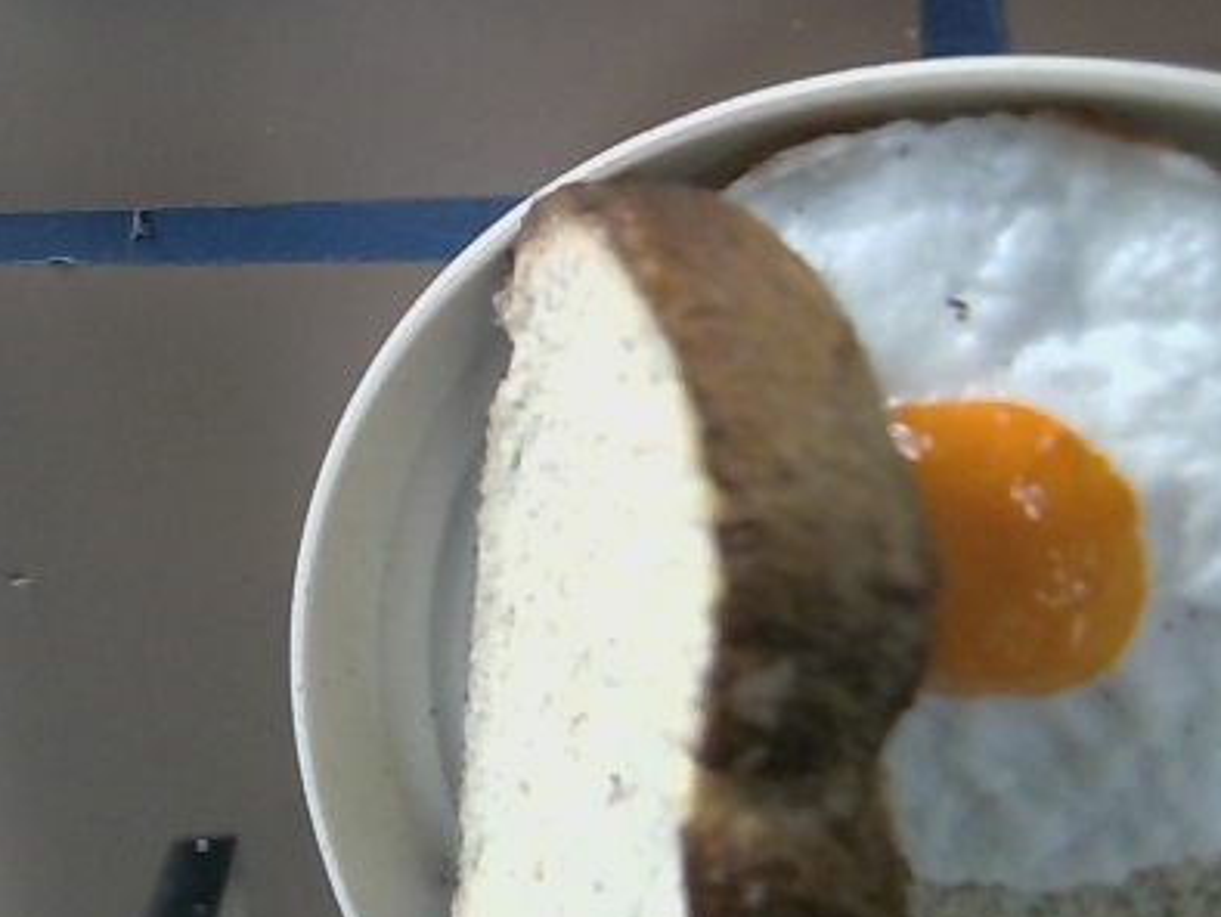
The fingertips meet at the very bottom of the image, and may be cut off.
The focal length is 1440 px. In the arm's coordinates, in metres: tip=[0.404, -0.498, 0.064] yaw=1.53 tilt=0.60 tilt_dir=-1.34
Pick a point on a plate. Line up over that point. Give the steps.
Plate: at (385, 543)
Spot straight below the gripper: (504, 907)
Gap right in the picture ≈ -0.046 m
Gap up in the picture ≈ 0.019 m
Picture right, in the arm's axes = (cos(yaw), sin(yaw)) = (cos(1.53), sin(1.53)) = (0.041, 0.999)
Picture up, in the arm's axes = (-sin(yaw), cos(yaw)) = (-0.999, 0.041)
Move = gap right × picture right + gap up × picture up = -0.046 × (0.041, 0.999) + 0.019 × (-0.999, 0.041) = (-0.021, -0.045) m
New position = tip + move = (0.404, -0.498) + (-0.021, -0.045) = (0.383, -0.543) m
Distance to move = √((-0.021)² + (-0.045)²) = 0.050 m
Lined up to begin with (within 0.02 m)? 0.050 ≥ 0.02, so no
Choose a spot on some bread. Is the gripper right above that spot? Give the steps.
Bread: at (705, 577)
Spot straight below the gripper: (504, 907)
Gap right in the picture ≈ 0.036 m
Gap up in the picture ≈ 0.059 m
Picture right, in the arm's axes = (cos(yaw), sin(yaw)) = (cos(1.53), sin(1.53)) = (0.041, 0.999)
Picture up, in the arm's axes = (-sin(yaw), cos(yaw)) = (-0.999, 0.041)
Move = gap right × picture right + gap up × picture up = 0.036 × (0.041, 0.999) + 0.059 × (-0.999, 0.041) = (-0.057, 0.038) m
New position = tip + move = (0.404, -0.498) + (-0.057, 0.038) = (0.347, -0.460) m
Distance to move = √((-0.057)² + 0.038²) = 0.069 m
Lined up (within 0.02 m)? 0.069 ≥ 0.02, so no
